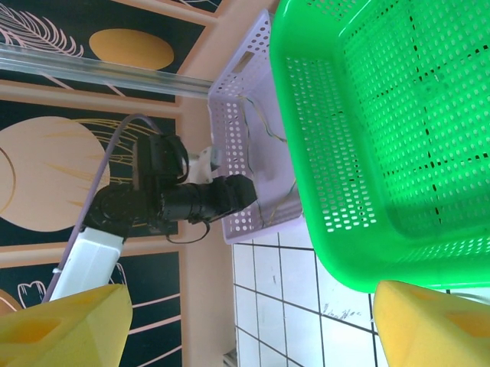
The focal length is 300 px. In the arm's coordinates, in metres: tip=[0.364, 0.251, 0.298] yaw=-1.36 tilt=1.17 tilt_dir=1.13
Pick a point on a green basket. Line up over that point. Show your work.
Green basket: pixel (381, 80)
Spot straight below the gripper: right of the picture
Gap right in the picture ≈ -0.148 m
Gap up in the picture ≈ 0.196 m
Picture right, in the arm's axes = (cos(yaw), sin(yaw)) = (cos(-1.36), sin(-1.36)) = (0.209, -0.978)
Picture up, in the arm's axes = (-sin(yaw), cos(yaw)) = (0.978, 0.209)
Move = gap right × picture right + gap up × picture up = -0.148 × (0.209, -0.978) + 0.196 × (0.978, 0.209) = (0.161, 0.186) m
Goal = tip + move = (0.364, 0.251) + (0.161, 0.186) = (0.525, 0.437) m
Distance to move = √(0.161² + 0.186²) = 0.246 m
Lined up already (within 0.02 m)? 0.246 ≥ 0.02, so no
